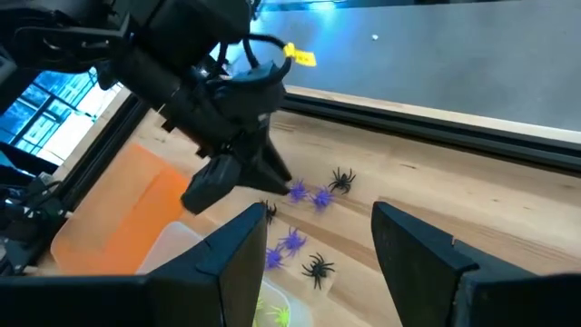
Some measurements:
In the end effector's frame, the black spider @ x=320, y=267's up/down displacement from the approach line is 146 mm down.
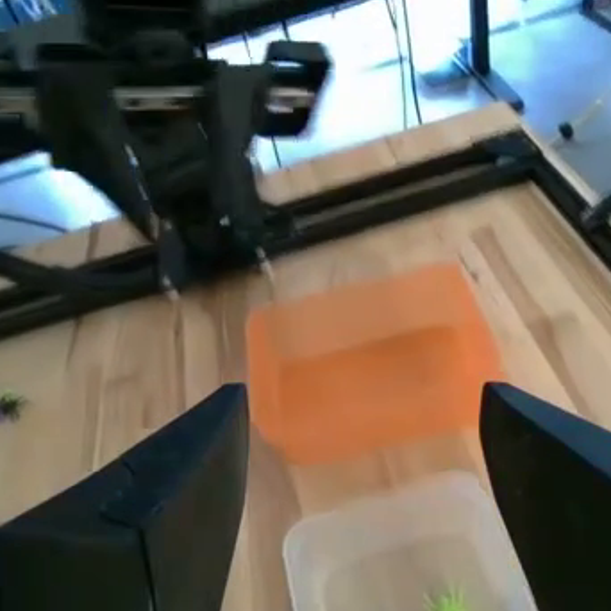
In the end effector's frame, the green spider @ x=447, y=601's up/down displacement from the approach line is 249 mm down.
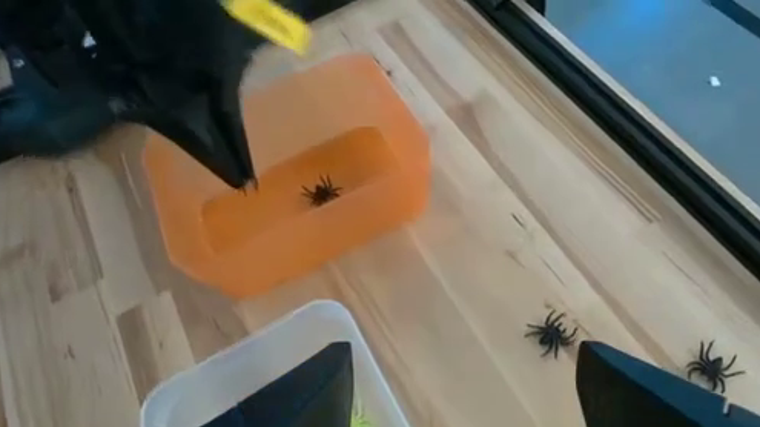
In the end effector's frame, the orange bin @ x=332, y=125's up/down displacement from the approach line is 27 mm up.
